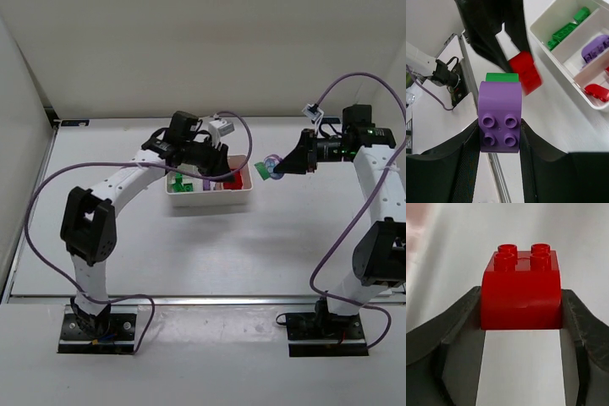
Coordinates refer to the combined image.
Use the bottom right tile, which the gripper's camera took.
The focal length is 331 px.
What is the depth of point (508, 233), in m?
0.365
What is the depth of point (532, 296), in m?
0.129
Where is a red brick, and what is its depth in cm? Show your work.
Location: (521, 291)
Edge pixels: (482, 287), (561, 286)
Size in pixels = sqrt((561 - 482)^2 + (287 - 286)^2) = 79 px
Real size: about 3.2 cm
Depth = focal length * real size / size in pixels = 331 * 3.2 / 79 = 13.4 cm
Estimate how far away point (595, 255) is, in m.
0.418
